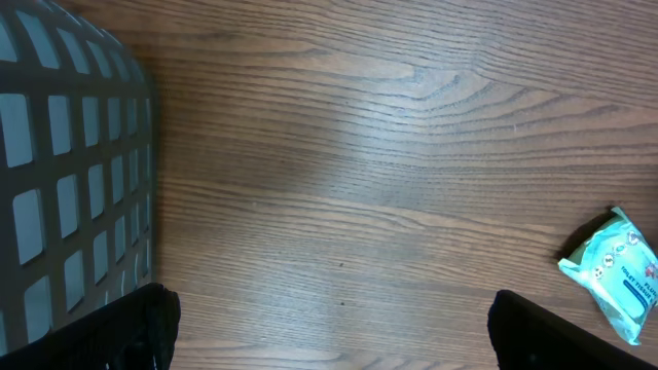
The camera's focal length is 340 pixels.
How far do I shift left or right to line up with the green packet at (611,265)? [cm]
25.7 centimetres to the right

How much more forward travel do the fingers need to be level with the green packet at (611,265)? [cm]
16.9 centimetres

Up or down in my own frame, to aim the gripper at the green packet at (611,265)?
down

